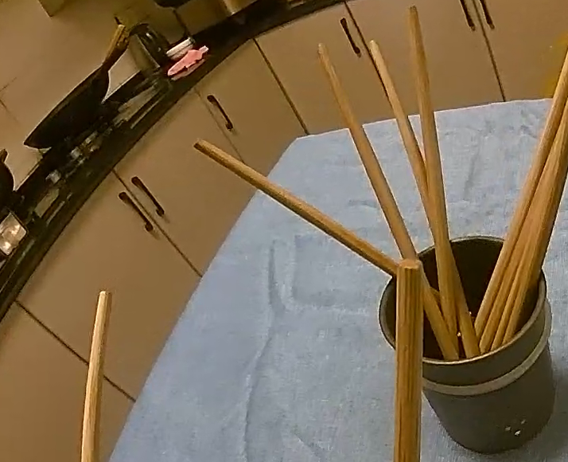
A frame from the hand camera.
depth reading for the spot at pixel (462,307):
9.3 inches
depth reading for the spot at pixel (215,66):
57.3 inches
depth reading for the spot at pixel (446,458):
9.9 inches
